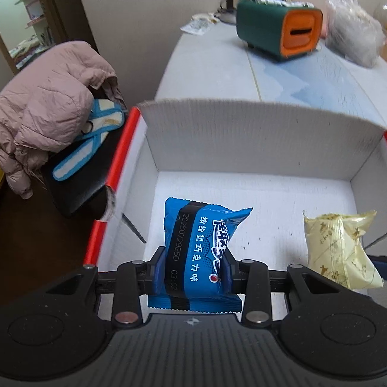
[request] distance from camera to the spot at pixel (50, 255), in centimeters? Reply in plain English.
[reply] The spot at pixel (50, 255) is at a depth of 98.5 cm.
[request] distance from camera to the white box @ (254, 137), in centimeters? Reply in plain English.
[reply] The white box @ (254, 137) is at a depth of 22.7 cm.
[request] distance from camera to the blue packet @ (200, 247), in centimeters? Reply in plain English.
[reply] The blue packet @ (200, 247) is at a depth of 13.1 cm.
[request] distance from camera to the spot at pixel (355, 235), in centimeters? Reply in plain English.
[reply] The spot at pixel (355, 235) is at a depth of 13.4 cm.
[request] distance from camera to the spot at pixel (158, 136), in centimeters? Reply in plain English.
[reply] The spot at pixel (158, 136) is at a depth of 23.8 cm.
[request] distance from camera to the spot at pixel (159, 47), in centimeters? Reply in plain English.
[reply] The spot at pixel (159, 47) is at a depth of 87.3 cm.
